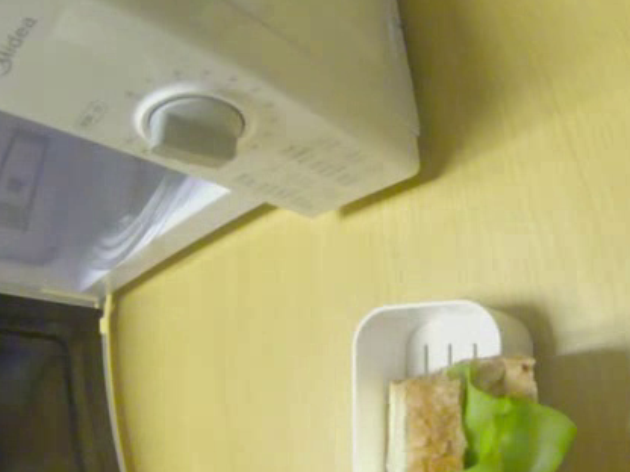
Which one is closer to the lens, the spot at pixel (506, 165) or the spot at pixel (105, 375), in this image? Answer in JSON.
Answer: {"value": "spot at pixel (506, 165)"}
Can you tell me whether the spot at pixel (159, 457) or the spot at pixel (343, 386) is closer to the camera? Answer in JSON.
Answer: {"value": "spot at pixel (343, 386)"}
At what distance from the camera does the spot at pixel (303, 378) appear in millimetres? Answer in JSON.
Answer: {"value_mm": 301}
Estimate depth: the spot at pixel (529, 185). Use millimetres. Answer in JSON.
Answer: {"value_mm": 233}
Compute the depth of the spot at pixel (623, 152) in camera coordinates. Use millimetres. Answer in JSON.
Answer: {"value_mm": 203}
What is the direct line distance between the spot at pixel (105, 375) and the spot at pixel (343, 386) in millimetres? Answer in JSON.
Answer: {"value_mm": 320}
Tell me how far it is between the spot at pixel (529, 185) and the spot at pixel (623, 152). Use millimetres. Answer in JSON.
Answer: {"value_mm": 54}
